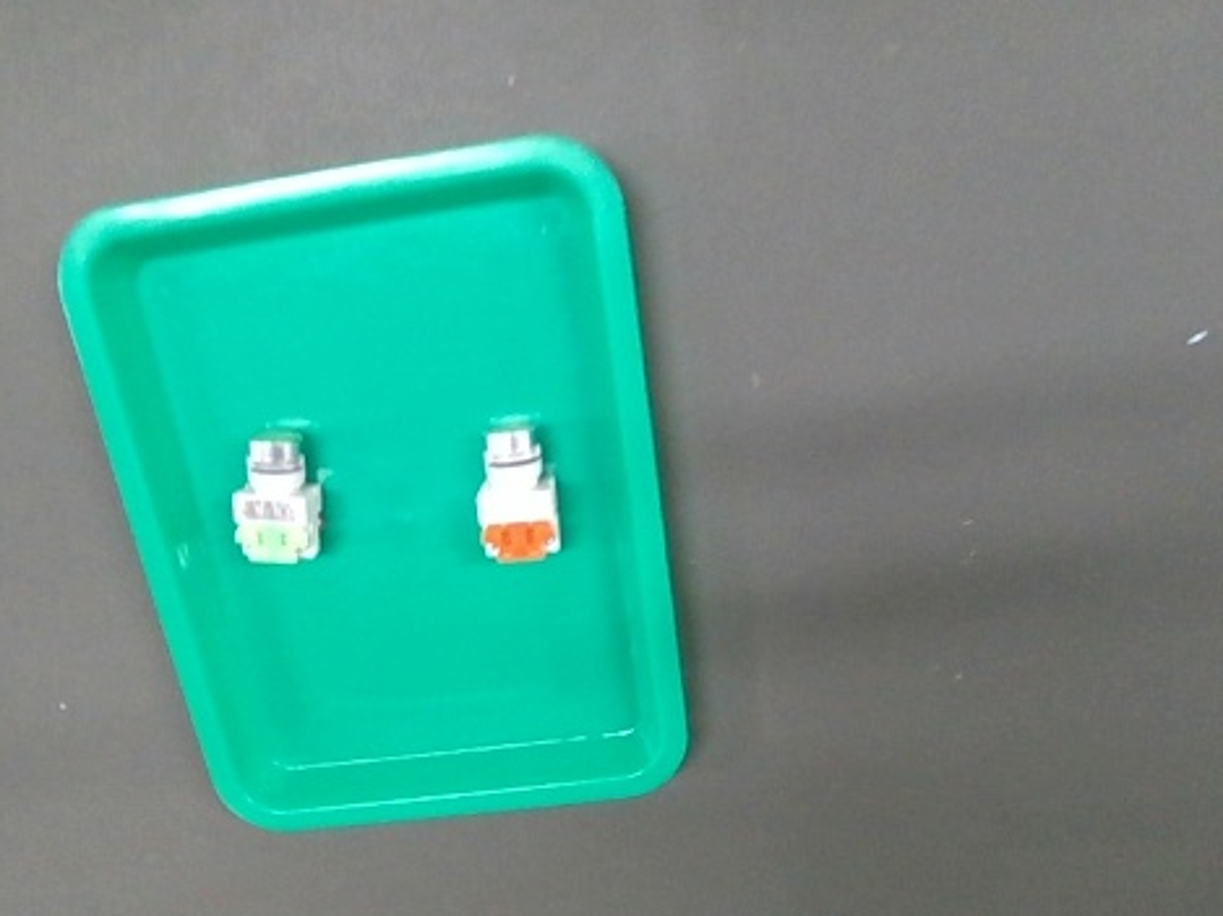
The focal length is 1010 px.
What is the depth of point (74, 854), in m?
0.622
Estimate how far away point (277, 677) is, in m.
0.568
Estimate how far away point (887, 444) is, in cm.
50.3
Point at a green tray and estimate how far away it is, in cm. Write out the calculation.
Location: (384, 309)
Endpoints: (330, 173), (437, 816)
Span in the image = √((437 - 330)² + (816 - 173)²) = 652 px
Physical span ≈ 33.3 cm
Distance from the camera = focal length · physical span / span in the image = 1010 · 33.3 / 652 = 51.6 cm
